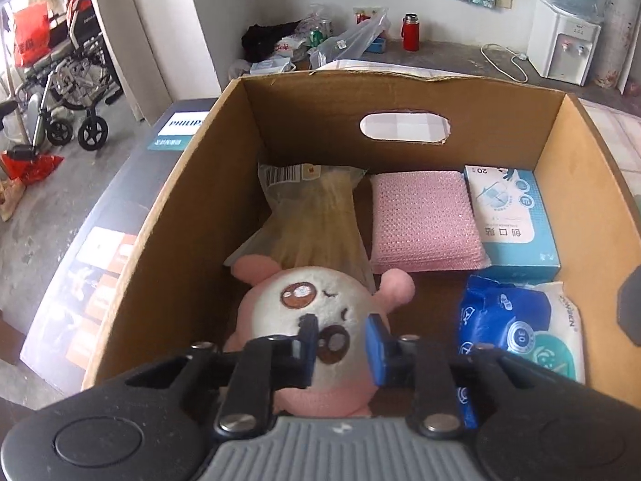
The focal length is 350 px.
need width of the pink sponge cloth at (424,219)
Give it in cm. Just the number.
7.9

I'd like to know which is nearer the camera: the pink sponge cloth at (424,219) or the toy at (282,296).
toy

